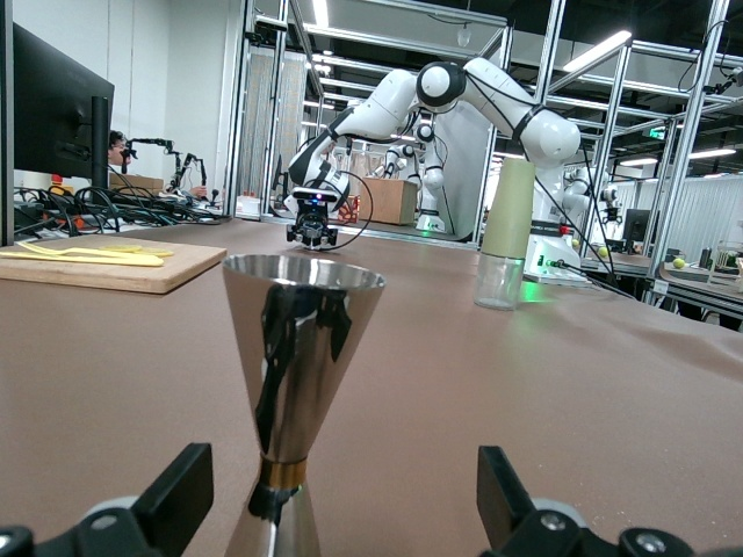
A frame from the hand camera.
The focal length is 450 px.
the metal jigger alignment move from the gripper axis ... 8 mm left; 59 mm up.
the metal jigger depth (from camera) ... 118 mm.
